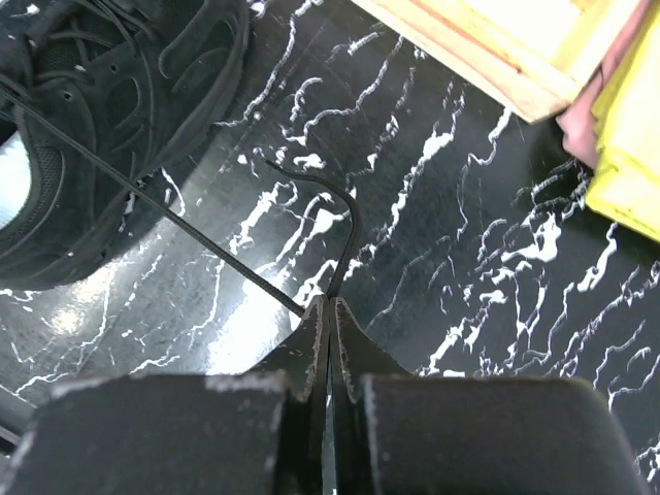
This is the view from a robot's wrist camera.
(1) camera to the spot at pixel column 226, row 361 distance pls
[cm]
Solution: 33 centimeters, roughly.
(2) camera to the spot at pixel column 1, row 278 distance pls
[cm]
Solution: 26 centimeters, roughly.
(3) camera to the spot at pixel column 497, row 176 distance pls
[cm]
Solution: 33 centimeters, roughly.
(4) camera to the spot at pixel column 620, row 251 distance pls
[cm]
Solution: 35 centimeters, roughly.
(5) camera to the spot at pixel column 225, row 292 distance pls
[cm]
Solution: 32 centimeters, roughly.
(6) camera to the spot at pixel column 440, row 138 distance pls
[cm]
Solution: 33 centimeters, roughly.
